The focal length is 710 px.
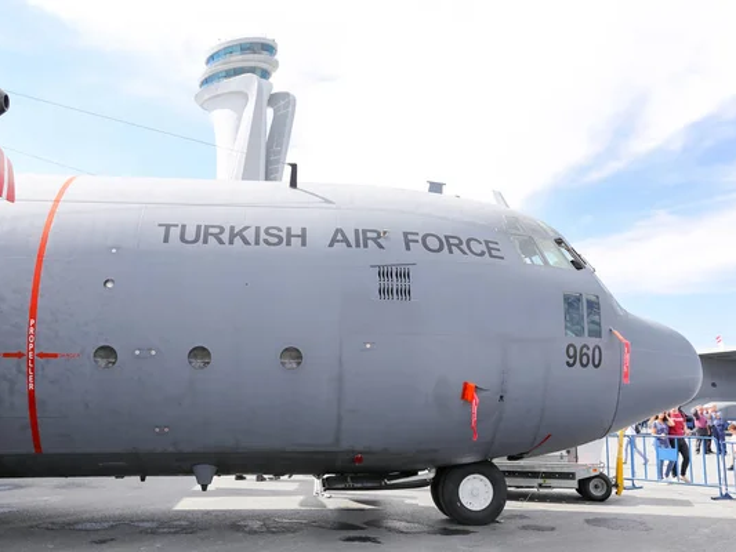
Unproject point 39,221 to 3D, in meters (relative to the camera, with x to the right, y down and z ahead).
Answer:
(-4.48, -0.74, 9.71)

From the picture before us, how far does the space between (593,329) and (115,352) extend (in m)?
6.90

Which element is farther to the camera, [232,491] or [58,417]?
[232,491]

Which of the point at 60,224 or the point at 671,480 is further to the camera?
the point at 671,480

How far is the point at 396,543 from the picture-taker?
998cm

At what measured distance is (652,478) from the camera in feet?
62.3

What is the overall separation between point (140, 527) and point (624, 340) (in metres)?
8.06

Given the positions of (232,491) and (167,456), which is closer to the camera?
(167,456)

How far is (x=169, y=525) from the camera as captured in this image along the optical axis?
37.3 feet

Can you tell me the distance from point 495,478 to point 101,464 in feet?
18.7

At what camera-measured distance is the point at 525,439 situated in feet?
34.7

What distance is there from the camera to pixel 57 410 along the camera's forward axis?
923 centimetres

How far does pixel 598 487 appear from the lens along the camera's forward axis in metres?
14.3

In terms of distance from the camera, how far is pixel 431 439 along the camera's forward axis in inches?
397

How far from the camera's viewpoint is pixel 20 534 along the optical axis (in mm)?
10505

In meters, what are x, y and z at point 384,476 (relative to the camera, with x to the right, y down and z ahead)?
(0.26, 3.09, 10.96)

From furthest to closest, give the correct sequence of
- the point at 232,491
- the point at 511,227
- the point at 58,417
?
1. the point at 232,491
2. the point at 511,227
3. the point at 58,417

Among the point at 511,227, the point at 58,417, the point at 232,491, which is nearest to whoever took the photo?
the point at 58,417

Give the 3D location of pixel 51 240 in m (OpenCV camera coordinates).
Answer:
(-4.23, -0.47, 9.53)

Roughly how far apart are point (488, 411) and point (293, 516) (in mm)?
4228

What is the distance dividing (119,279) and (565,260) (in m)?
6.67

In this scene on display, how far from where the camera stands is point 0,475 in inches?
387

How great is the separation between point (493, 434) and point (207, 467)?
4091 mm
